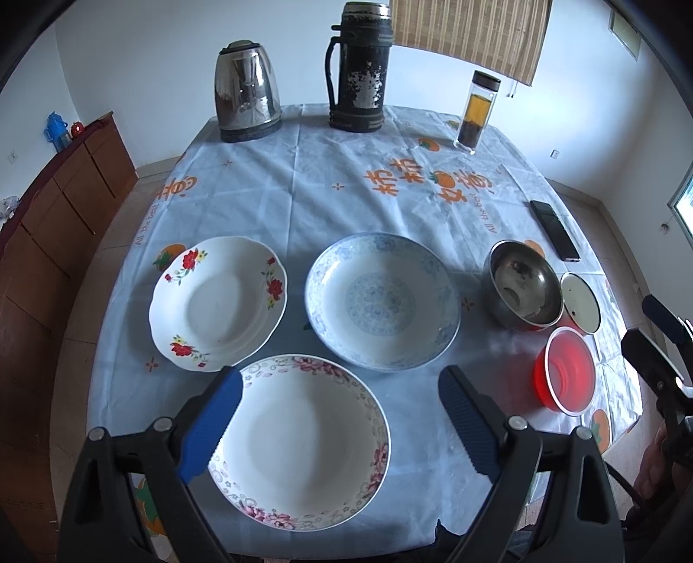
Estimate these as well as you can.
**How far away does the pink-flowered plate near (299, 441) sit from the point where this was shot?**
approximately 0.233 m

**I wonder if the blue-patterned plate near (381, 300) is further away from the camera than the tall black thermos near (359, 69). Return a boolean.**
false

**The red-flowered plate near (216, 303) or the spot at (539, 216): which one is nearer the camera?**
the red-flowered plate near (216, 303)

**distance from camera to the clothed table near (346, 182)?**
approximately 0.430 m

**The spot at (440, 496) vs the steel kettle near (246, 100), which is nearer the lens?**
the spot at (440, 496)

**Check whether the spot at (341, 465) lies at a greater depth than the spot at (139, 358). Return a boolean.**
false

